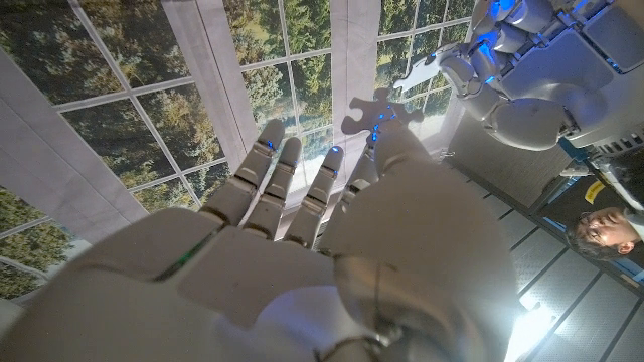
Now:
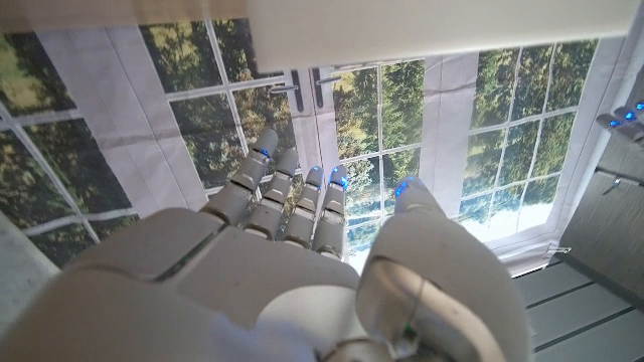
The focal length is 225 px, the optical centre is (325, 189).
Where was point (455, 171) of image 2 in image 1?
[366, 82]
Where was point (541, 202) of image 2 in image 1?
[437, 113]
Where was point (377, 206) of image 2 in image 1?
[292, 121]
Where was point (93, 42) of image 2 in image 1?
out of view
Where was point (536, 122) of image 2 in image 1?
[437, 31]
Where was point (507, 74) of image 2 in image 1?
out of view
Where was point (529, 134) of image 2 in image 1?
[431, 44]
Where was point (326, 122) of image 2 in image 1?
[213, 12]
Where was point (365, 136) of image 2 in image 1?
[267, 36]
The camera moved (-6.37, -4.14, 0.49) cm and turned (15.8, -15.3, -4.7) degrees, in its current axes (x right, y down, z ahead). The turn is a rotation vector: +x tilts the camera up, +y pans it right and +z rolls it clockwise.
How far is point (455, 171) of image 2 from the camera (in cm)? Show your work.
Match in image 1: (366, 82)
Lens distortion: small, but non-square pixels can throw off triangulation
Depth ≈ 67.2 cm
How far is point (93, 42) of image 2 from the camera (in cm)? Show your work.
Match in image 1: out of view, so can't triangulate
Depth ≈ 38.6 cm
